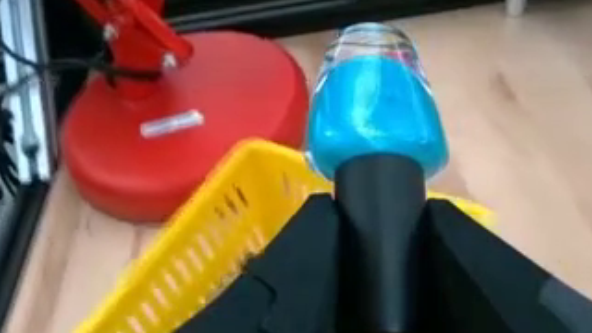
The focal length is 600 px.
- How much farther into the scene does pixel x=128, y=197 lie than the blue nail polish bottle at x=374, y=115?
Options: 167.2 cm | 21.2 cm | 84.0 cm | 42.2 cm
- 21.2 cm
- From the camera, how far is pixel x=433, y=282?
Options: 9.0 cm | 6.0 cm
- 9.0 cm
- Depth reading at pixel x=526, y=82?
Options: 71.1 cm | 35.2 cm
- 35.2 cm
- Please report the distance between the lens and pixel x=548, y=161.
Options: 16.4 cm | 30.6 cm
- 30.6 cm
